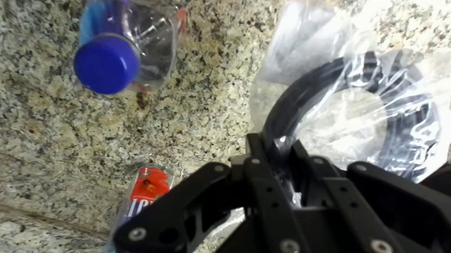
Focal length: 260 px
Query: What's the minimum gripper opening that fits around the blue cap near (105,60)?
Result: 34 millimetres
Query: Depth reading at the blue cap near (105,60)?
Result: 135 millimetres
